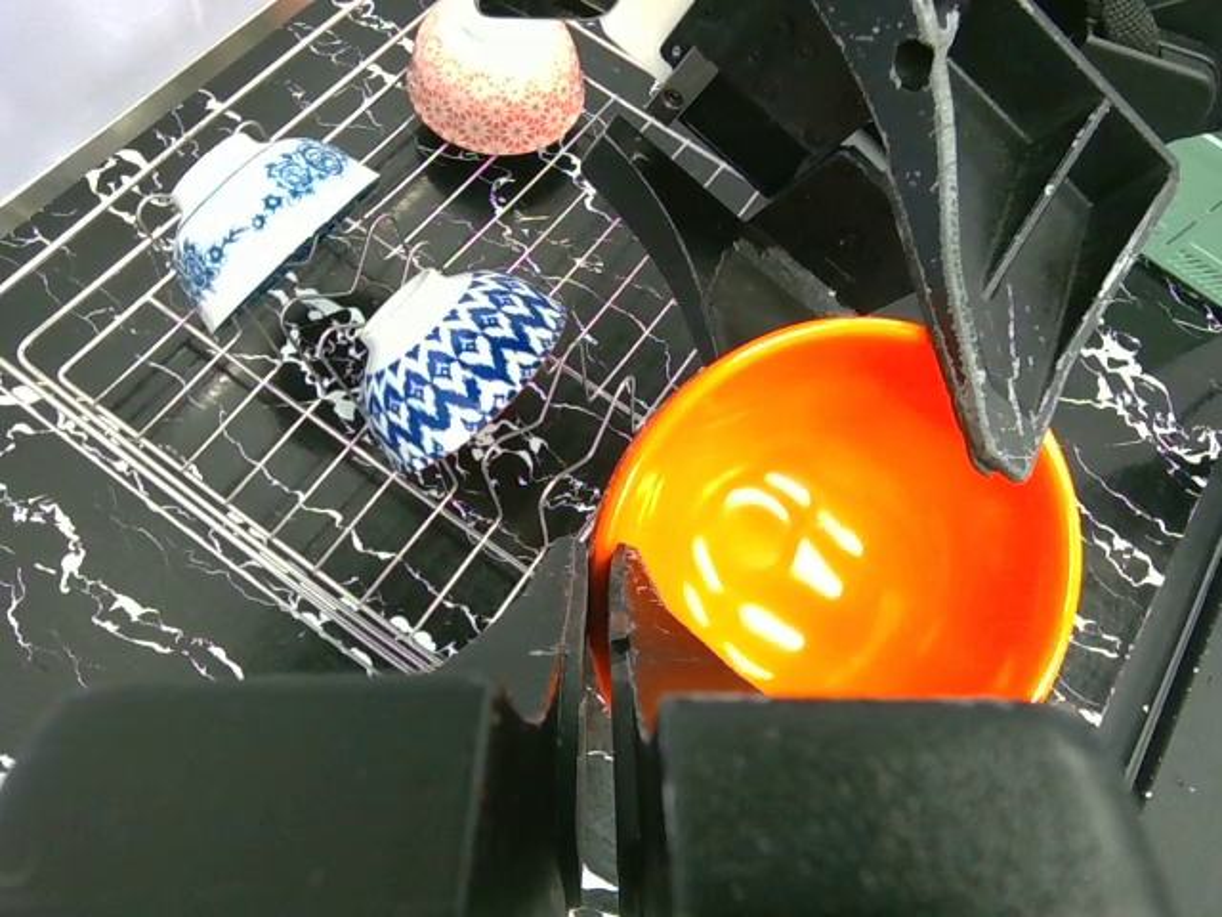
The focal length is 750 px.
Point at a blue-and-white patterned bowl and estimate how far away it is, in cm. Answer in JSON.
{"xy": [252, 201], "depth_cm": 32.9}
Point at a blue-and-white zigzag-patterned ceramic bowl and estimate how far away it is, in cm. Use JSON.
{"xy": [455, 344], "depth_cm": 32.2}
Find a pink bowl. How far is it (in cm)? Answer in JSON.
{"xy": [493, 85], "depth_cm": 44.3}
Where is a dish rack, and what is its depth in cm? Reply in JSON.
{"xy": [239, 421], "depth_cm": 42.2}
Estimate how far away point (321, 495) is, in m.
0.414
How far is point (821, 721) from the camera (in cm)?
3.3
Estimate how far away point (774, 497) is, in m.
0.174
